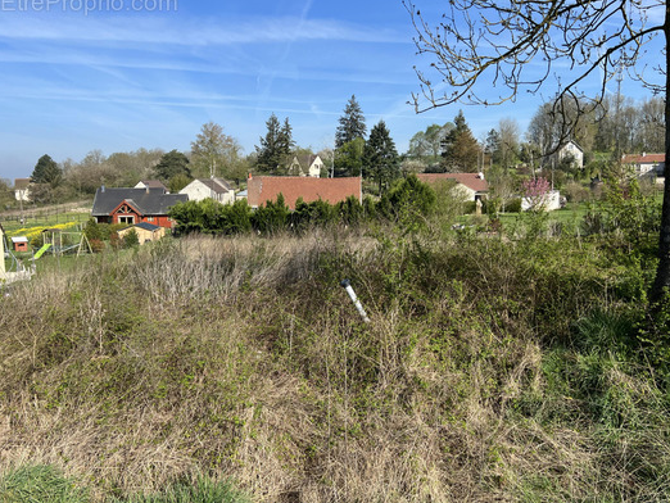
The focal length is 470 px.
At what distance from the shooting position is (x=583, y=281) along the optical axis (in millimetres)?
4694

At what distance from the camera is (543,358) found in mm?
3961

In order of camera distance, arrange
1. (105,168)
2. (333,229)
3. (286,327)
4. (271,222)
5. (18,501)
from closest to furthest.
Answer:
(18,501), (286,327), (333,229), (271,222), (105,168)

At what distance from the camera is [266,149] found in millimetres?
60332

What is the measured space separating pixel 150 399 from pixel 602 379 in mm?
3561

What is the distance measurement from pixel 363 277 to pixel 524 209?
2.31m

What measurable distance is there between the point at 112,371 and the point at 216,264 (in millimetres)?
2674

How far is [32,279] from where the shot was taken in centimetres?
621

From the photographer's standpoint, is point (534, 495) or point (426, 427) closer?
point (534, 495)

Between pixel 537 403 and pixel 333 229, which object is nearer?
pixel 537 403

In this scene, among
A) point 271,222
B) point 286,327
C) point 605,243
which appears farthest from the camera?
point 271,222

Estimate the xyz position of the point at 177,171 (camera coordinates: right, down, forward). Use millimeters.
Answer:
(-22395, -11474, 66981)

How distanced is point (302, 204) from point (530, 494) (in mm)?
21958

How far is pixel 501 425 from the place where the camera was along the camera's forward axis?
3.41 meters

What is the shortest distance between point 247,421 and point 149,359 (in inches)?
45.7

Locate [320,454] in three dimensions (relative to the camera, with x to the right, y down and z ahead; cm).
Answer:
(-11, 147, 339)

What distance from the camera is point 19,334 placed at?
4.52 m

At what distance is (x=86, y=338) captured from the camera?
449cm

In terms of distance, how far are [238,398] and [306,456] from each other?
70cm

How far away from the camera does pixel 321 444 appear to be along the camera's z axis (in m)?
3.46

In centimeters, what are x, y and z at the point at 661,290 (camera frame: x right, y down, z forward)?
(270, 32, 380)

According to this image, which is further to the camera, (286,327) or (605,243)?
(605,243)

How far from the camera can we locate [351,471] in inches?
122
